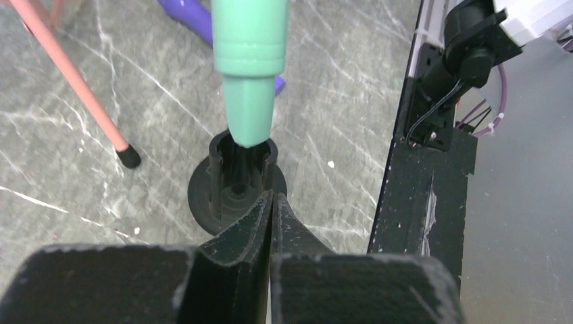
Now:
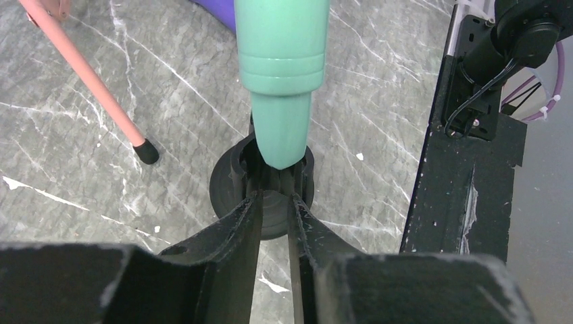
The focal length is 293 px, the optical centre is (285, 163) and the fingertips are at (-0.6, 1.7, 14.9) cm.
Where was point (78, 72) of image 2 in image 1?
[68, 78]
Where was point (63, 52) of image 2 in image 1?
[54, 58]
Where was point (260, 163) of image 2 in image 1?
[233, 158]
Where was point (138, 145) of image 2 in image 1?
[120, 149]
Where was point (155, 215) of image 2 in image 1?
[135, 217]
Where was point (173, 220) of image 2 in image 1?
[153, 222]
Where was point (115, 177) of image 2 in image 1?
[96, 181]
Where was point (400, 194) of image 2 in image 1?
[367, 199]
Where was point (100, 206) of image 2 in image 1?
[80, 208]
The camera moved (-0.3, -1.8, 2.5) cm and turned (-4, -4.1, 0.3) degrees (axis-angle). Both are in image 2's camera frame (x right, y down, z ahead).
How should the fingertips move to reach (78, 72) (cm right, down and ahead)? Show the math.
Same point in image 1: (68, 78)
Lens distortion: small
Without the rotation = (68, 78) rotated by (4, 4.1, -0.3) degrees = (94, 61)
Shift in x = 94 - 78 = 16 px
Pixels from centre = 94 - 285 = -191 px
Depth = (focal length * move right - pixels from centre * move ahead) / shift = (293 * (-0.3) - (-191) * 2.5) / 16 = (-87.9 - (-477.5)) / 16 = 389.6 / 16 = 24.4 cm
Right of the camera ~ -17.5 cm
Down from the camera ~ -7.7 cm
From the fingertips = (right, down, depth) - fingertips = (-17.5, -7.7, 24.4) - (-0.6, 1.7, 14.9) = (-16.9, -9.4, 9.5) cm
Between the fingers? no
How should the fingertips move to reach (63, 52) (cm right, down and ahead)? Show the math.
Same point in image 1: (54, 58)
Lens distortion: small
Without the rotation = (54, 58) rotated by (4, 4.1, -0.3) degrees = (80, 42)
Shift in x = 80 - 63 = 17 px
Pixels from centre = 80 - 285 = -205 px
Depth = (focal length * move right - pixels from centre * move ahead) / shift = (293 * (-0.3) - (-205) * 2.5) / 17 = (-87.9 - (-512.5)) / 17 = 424.6 / 17 = 25.0 cm
Right of the camera ~ -19.3 cm
Down from the camera ~ -9.6 cm
From the fingertips = (right, down, depth) - fingertips = (-19.3, -9.6, 25.0) - (-0.6, 1.7, 14.9) = (-18.7, -11.3, 10.1) cm
Between the fingers? no
